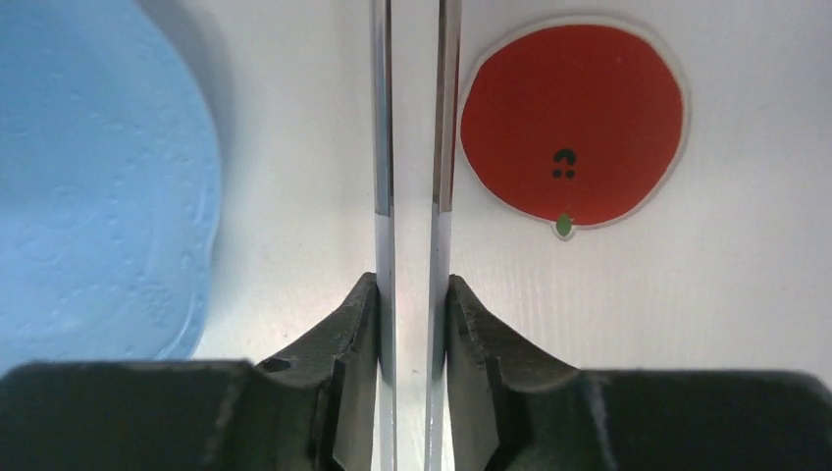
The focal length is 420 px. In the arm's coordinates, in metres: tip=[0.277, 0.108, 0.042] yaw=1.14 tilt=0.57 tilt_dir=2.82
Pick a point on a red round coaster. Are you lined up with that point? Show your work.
Red round coaster: at (572, 123)
Spot straight below the gripper: (422, 245)
Offset right in the image ≈ 0.059 m
Offset up in the image ≈ 0.052 m
Image right, in the arm's axes = (cos(yaw), sin(yaw)) = (cos(1.14), sin(1.14)) = (0.418, 0.909)
Image up, in the arm's axes = (-sin(yaw), cos(yaw)) = (-0.909, 0.418)
Move = offset right × image right + offset up × image up = 0.059 × (0.418, 0.909) + 0.052 × (-0.909, 0.418) = (-0.023, 0.075) m
Target = tip + move = (0.277, 0.108) + (-0.023, 0.075) = (0.254, 0.183) m
Distance to move = √((-0.023)² + 0.075²) = 0.078 m
Lined up (within 0.02 m)? 0.078 ≥ 0.02, so no
